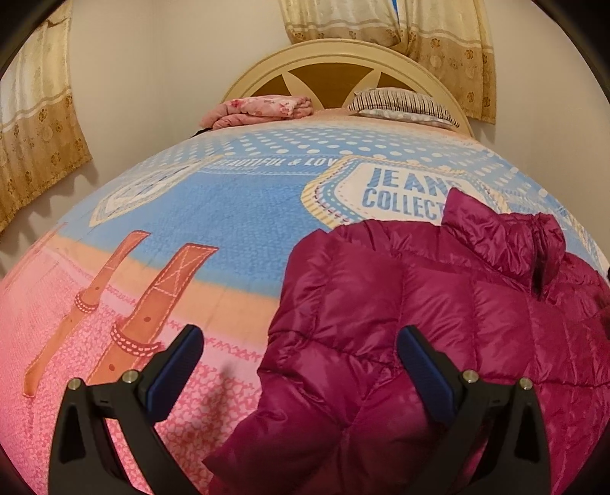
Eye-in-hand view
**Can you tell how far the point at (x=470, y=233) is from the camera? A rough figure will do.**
7 inches

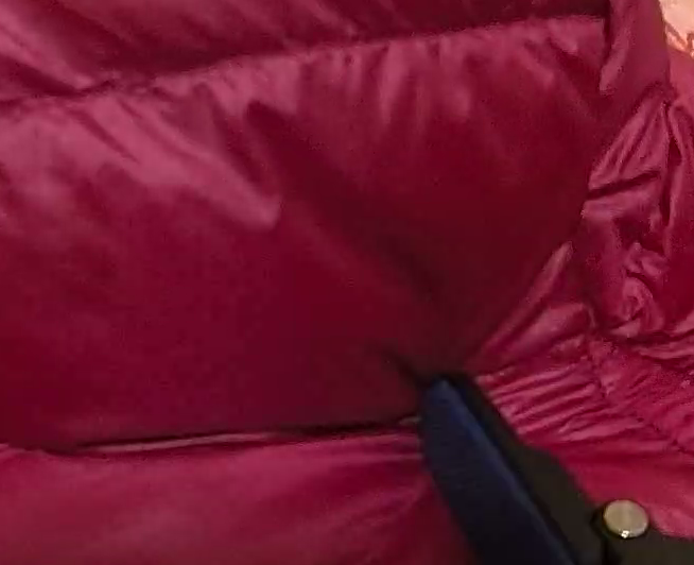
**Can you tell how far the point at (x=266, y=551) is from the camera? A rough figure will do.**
4 inches

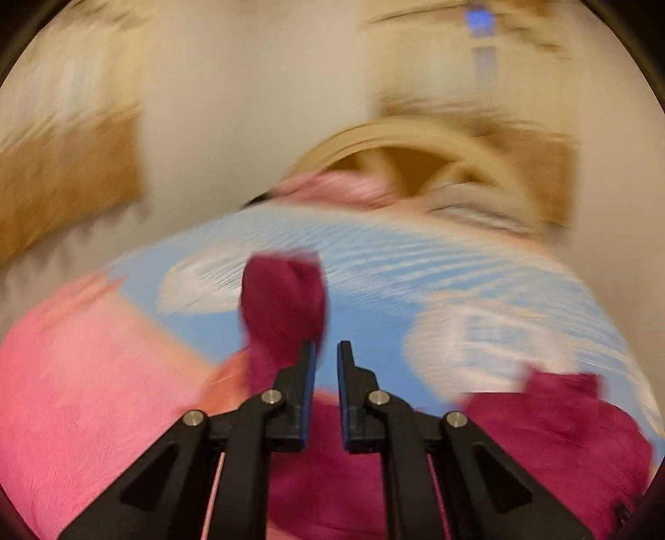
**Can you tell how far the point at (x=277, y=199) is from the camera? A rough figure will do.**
53 inches

